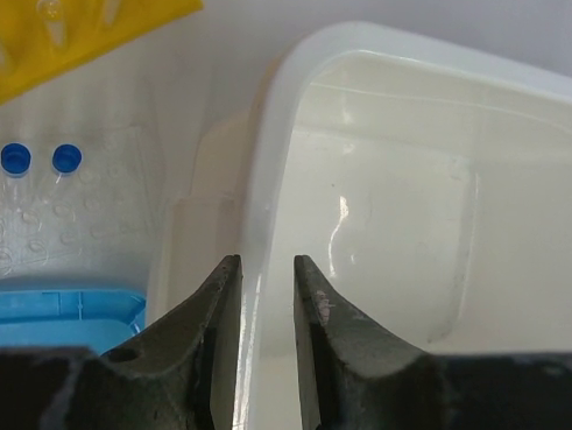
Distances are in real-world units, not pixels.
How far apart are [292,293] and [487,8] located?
1.056ft

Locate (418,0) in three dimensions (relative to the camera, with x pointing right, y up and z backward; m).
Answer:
(0.115, 0.186, -0.392)

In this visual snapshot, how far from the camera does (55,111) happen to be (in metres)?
0.284

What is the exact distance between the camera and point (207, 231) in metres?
0.177

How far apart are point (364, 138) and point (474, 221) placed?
0.156 meters

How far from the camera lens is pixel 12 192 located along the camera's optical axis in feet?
0.910

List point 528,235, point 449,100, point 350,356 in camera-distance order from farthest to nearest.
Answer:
1. point 528,235
2. point 449,100
3. point 350,356

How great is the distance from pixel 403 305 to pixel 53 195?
1.015ft

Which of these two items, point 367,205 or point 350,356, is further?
point 367,205

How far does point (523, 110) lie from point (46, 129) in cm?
28.5

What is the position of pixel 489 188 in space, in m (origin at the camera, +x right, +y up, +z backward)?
(0.192, 0.025, -0.433)

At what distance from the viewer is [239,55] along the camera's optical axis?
1.085 feet

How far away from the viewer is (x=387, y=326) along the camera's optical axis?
16.56 inches

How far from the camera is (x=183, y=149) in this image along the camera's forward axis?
1.056 feet

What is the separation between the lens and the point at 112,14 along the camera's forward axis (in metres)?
0.251

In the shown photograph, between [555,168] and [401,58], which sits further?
[555,168]

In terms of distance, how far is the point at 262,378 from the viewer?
37.1cm

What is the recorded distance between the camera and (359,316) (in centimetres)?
9.4

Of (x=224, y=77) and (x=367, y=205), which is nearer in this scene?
(x=224, y=77)

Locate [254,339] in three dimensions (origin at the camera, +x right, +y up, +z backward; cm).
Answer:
(-1.1, -4.4, -16.2)

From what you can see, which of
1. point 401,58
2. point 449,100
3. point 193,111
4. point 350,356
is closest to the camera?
point 350,356

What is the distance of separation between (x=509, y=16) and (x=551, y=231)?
214 millimetres

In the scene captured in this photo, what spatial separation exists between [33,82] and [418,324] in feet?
1.233
